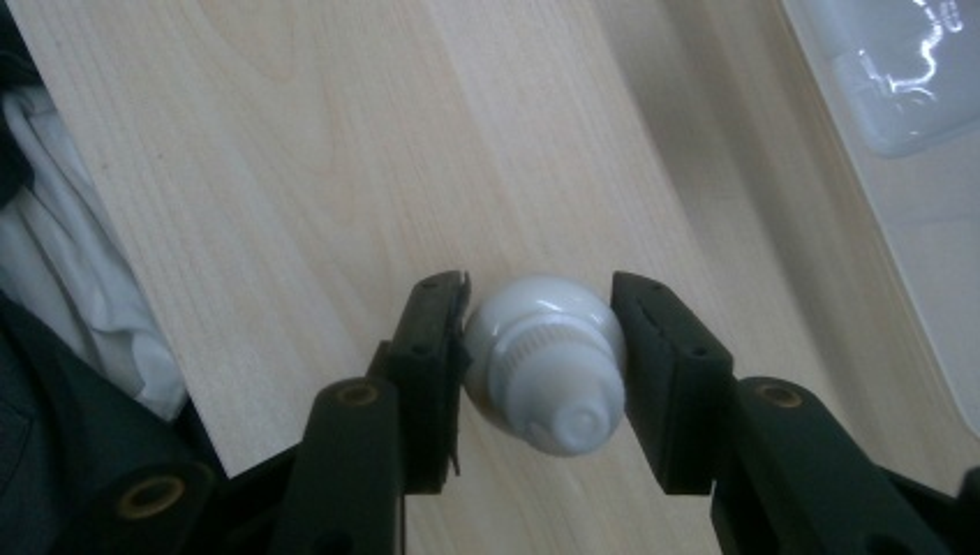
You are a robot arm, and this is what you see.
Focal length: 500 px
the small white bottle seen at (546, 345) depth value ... 3.1 inches
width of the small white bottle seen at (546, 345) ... 1.0 inches
